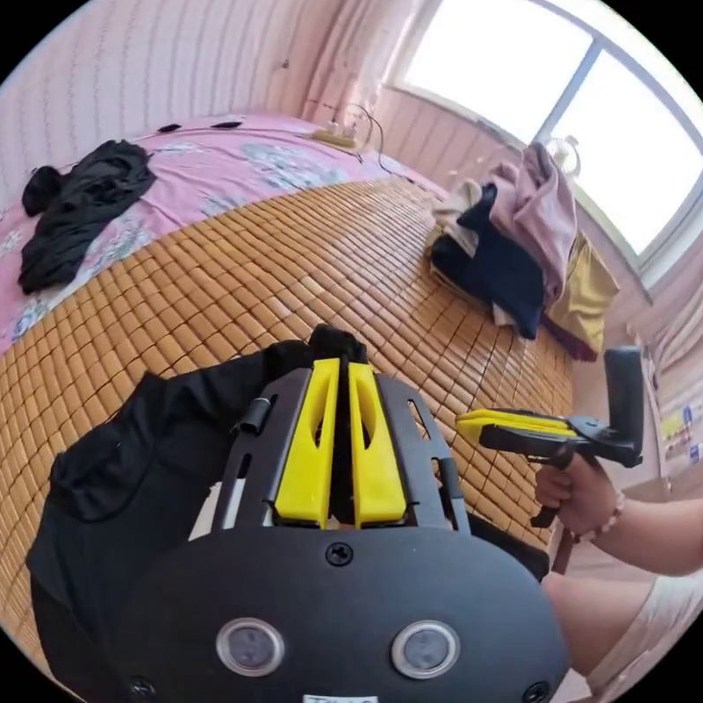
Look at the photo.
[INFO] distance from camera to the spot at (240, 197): 16.4 inches
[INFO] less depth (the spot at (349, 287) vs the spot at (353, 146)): the spot at (349, 287)
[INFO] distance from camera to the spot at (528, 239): 12.7 inches
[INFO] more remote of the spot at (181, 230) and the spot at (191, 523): the spot at (181, 230)
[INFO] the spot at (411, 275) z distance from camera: 17.1 inches
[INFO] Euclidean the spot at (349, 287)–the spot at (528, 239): 12.2 inches
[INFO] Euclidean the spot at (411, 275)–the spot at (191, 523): 18.6 inches
